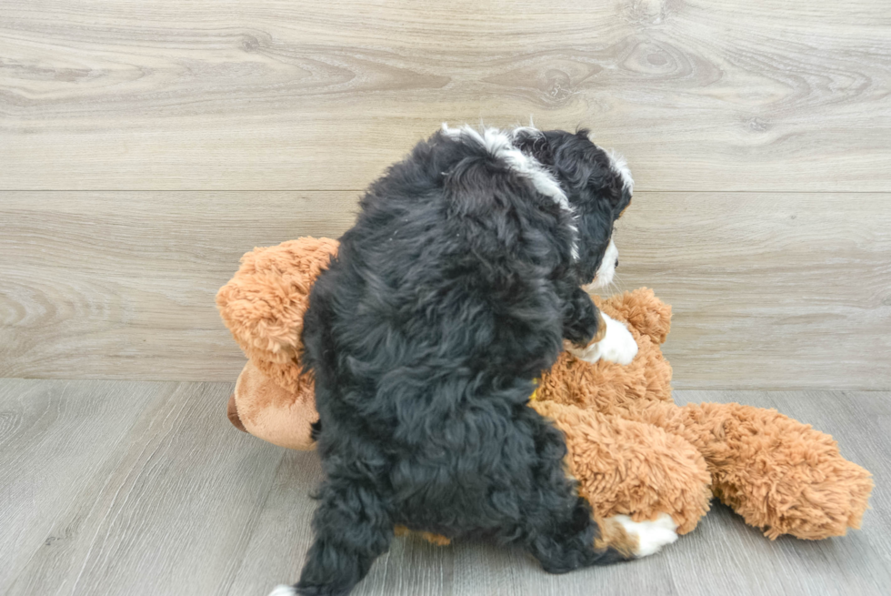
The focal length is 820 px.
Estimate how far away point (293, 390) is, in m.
0.608
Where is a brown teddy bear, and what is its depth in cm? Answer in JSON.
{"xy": [589, 415], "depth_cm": 58.5}
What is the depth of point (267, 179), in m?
0.733
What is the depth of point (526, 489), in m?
0.531
